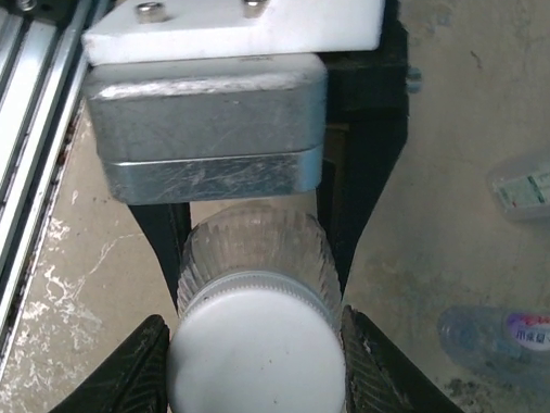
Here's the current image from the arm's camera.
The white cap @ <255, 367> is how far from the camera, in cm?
8.9 centimetres, roughly.
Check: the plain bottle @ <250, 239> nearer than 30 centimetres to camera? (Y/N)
Y
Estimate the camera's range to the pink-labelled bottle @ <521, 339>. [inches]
11.9 inches or so.
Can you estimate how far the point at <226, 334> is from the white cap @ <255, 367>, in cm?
Looks like 0.9 centimetres.
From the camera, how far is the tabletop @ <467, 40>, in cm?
Maybe 45.9 centimetres.
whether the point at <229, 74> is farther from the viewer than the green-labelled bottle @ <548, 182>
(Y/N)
N
